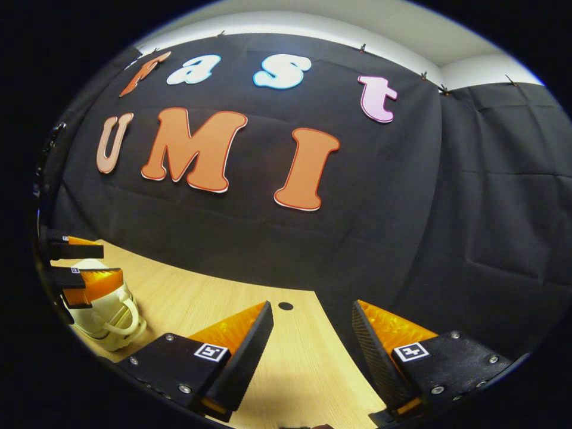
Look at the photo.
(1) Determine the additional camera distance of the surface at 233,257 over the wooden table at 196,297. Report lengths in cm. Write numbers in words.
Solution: Thirteen centimetres.
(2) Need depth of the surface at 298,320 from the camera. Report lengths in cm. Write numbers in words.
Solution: Fifty centimetres.
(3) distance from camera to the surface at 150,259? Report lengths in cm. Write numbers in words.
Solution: Sixty-four centimetres.
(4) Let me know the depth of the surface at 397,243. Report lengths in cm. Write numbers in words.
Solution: Sixty-seven centimetres.
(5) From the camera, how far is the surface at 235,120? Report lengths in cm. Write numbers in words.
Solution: Fifty-three centimetres.
